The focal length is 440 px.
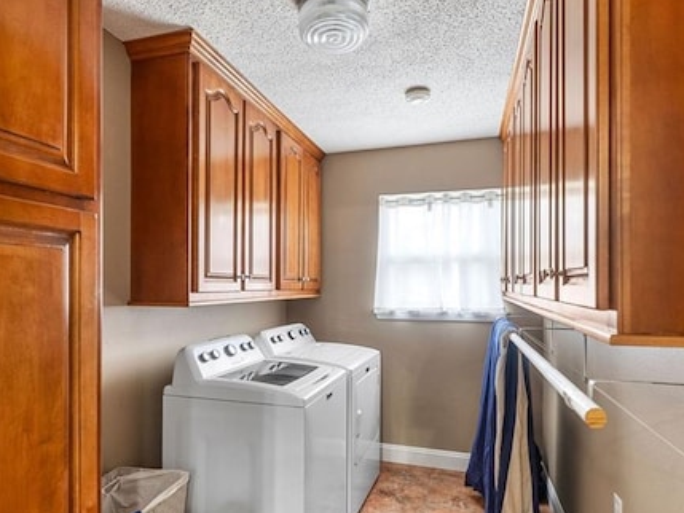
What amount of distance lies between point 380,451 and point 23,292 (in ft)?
9.40

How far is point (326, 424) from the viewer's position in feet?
6.71

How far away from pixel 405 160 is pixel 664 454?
253 cm

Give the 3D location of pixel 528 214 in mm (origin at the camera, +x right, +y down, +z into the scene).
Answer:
(729, -162, 1763)

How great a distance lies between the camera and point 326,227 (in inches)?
140

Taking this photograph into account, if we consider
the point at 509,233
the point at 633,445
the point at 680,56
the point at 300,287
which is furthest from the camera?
the point at 300,287

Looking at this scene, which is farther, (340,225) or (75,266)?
(340,225)

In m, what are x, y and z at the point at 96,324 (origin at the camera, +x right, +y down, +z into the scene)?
(-0.53, 0.15, 0.93)

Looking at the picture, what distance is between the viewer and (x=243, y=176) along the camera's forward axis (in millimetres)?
2259

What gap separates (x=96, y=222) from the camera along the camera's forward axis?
37.7 inches

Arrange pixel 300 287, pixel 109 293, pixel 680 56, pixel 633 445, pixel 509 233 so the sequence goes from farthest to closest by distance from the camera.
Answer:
pixel 300 287, pixel 509 233, pixel 109 293, pixel 633 445, pixel 680 56

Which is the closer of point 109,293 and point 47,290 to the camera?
point 47,290

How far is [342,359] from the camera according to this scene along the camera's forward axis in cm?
269

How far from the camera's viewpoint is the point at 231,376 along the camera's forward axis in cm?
211

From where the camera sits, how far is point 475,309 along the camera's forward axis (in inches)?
125

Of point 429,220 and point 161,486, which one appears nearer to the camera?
point 161,486

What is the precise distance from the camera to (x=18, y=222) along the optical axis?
0.77 meters

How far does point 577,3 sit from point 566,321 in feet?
2.34

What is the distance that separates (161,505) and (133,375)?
0.58 meters

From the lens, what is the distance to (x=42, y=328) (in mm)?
806

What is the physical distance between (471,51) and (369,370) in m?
1.88

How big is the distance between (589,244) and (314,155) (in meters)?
2.70

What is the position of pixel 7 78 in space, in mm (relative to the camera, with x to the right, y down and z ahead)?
(-579, -305, 757)
